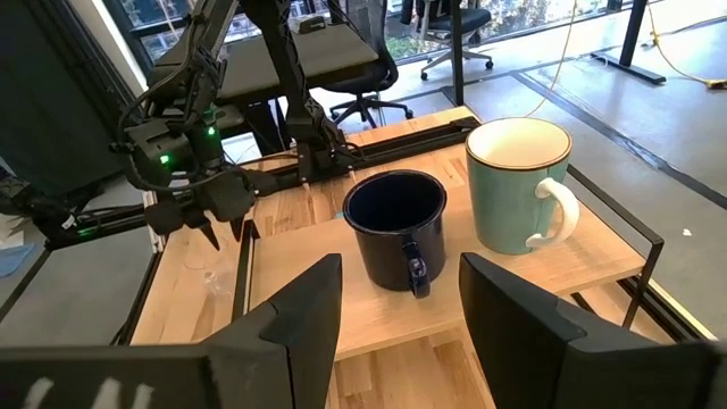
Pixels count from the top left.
If the black mug at <394, 203> and the teal mug at <518, 147> traded places in a tray, with the teal mug at <518, 147> moving to where the black mug at <394, 203> is, which way in the image would the teal mug at <518, 147> move, right or left?
Answer: Left
If you numbered the black mug at <394, 203> and the teal mug at <518, 147> from left to right, which would get number 1: the black mug at <394, 203> or the teal mug at <518, 147>?
Answer: The black mug
